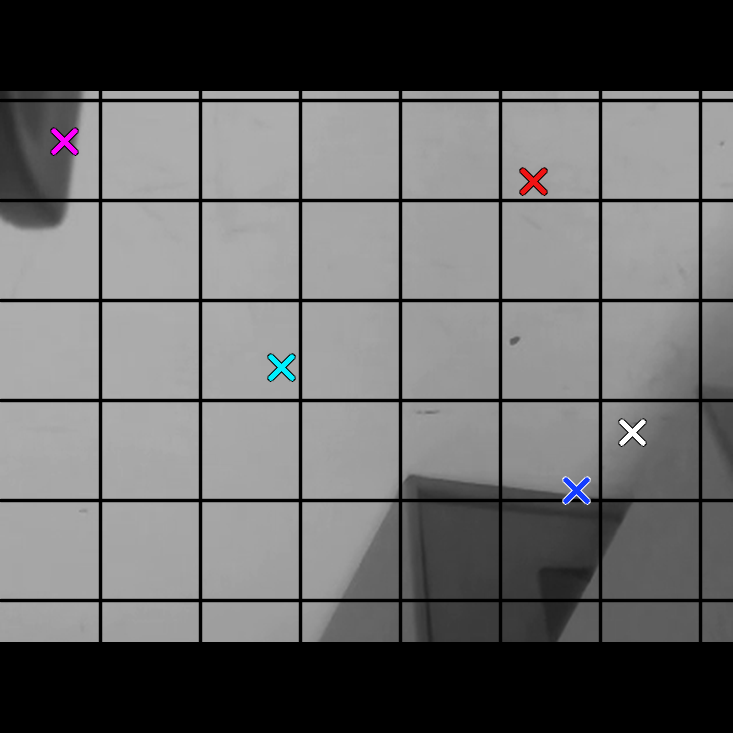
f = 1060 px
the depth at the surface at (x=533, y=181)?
0.297 m
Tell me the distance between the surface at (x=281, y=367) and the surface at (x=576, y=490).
0.141 m
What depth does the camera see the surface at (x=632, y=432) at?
0.394 m
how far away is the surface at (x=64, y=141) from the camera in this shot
0.112 m
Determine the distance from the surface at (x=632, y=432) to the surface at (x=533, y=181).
0.135 m
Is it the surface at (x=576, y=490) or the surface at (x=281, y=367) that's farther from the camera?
the surface at (x=576, y=490)
